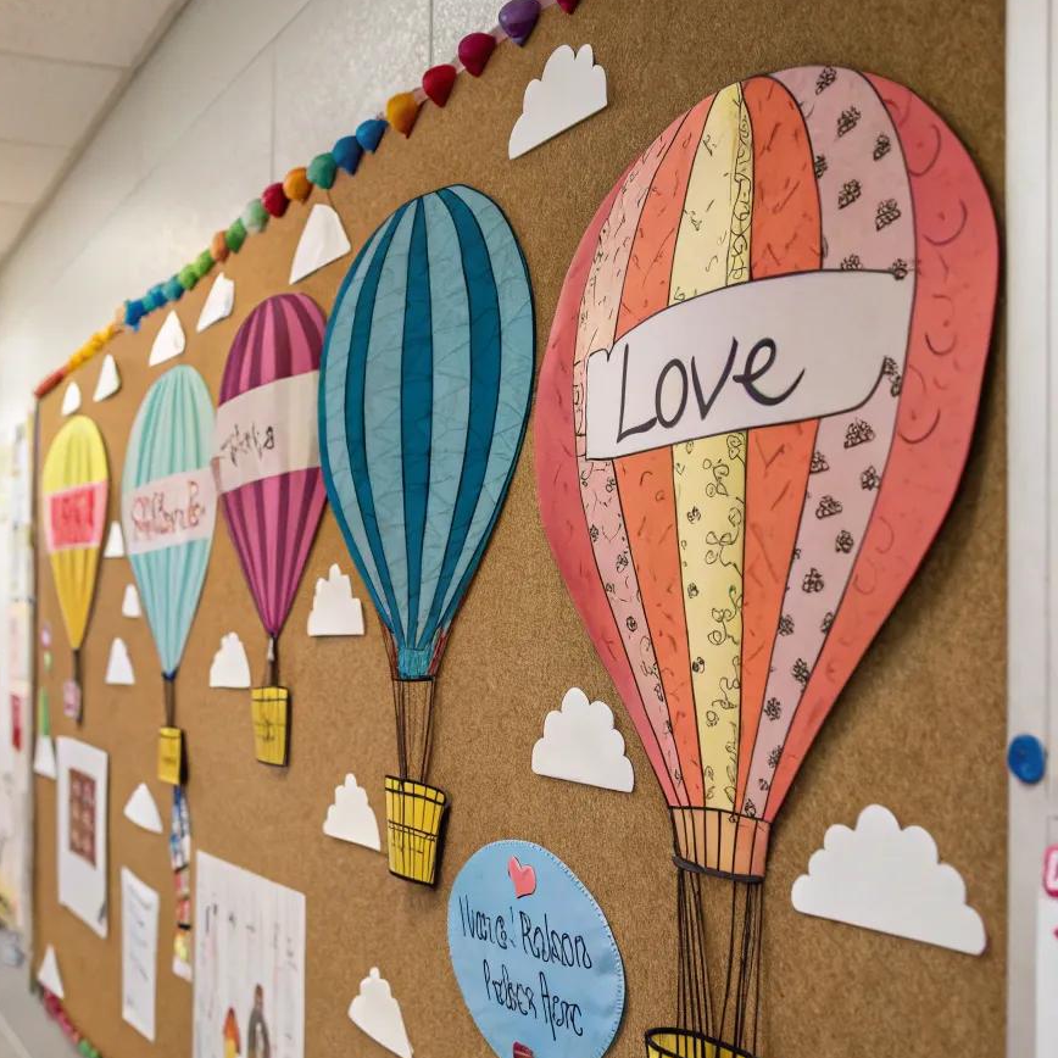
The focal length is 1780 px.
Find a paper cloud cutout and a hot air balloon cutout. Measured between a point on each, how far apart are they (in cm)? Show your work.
Paper cloud cutout: at (890, 884), depth ~ 108.5 cm
Hot air balloon cutout: at (761, 489), depth ~ 115.8 cm
Difference across the image ~ 25.4 cm
Depth difference = 115.8 - 108.5 = 7.3 cm
Total distance = sqrt(difference across the image**2 + depth difference**2) = sqrt(25.4**2 + 7.3**2) = 26.4 cm
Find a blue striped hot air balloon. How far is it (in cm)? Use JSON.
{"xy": [422, 444], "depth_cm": 154.3}
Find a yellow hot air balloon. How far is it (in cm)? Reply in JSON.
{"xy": [76, 523], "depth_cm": 272.2}
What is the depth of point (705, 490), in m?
1.197
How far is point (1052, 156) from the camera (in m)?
0.996
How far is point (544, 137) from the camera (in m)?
1.383
